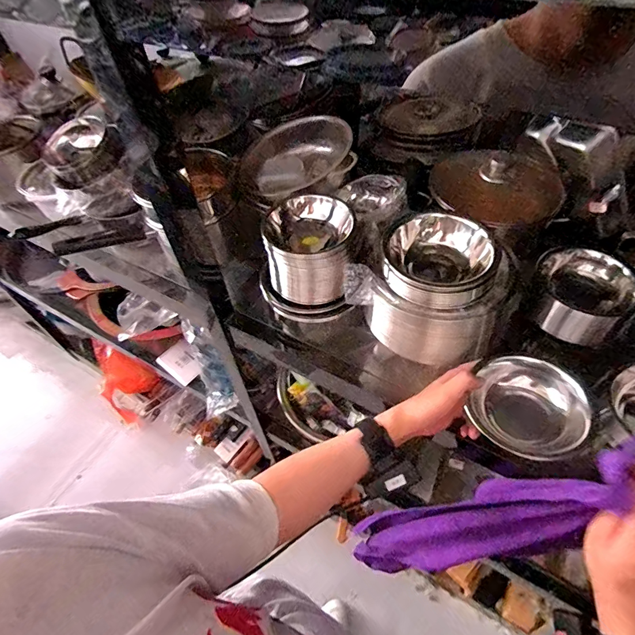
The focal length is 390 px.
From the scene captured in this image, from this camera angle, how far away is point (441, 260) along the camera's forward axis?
500 millimetres

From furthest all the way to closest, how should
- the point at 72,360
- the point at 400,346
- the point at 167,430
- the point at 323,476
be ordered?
the point at 72,360 > the point at 167,430 > the point at 400,346 > the point at 323,476

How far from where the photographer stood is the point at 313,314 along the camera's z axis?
1.994 ft

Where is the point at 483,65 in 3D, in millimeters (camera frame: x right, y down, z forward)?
(310, -470, 720)

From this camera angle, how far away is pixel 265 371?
945 millimetres

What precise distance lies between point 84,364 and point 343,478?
182.6cm

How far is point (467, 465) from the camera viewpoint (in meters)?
0.886

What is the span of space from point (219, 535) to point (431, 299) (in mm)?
342

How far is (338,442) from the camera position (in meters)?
0.474

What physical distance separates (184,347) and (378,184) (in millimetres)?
771

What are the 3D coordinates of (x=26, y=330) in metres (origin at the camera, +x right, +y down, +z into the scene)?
(-1.607, 0.072, 2.135)

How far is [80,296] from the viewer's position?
106.0 centimetres

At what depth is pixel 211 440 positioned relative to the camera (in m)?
1.407

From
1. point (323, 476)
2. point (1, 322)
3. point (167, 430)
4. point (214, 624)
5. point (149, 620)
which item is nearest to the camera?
point (149, 620)

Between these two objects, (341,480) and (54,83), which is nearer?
(341,480)

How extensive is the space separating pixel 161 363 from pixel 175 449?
536 mm

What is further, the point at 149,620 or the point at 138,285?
the point at 138,285

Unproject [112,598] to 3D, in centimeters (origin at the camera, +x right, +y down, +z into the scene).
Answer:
(-11.7, 16.1, 22.0)

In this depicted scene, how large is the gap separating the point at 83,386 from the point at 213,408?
1.191 metres

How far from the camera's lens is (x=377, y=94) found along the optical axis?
0.995 m

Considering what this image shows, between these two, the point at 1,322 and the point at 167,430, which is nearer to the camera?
the point at 167,430

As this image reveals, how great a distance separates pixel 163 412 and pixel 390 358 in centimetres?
94.8

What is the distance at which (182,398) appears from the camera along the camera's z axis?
4.736 feet
